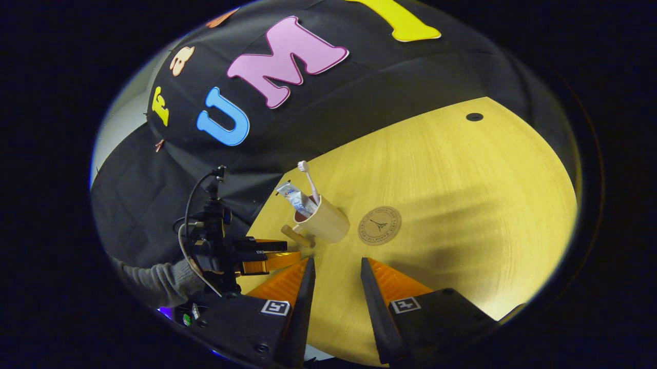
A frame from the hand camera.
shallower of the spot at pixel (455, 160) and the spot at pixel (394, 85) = spot at pixel (455, 160)
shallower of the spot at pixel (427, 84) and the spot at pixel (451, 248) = spot at pixel (451, 248)
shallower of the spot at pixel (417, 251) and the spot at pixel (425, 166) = spot at pixel (417, 251)
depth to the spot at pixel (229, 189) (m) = 1.02
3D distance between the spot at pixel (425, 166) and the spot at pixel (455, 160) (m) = 0.07
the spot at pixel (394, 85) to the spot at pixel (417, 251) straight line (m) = 0.52
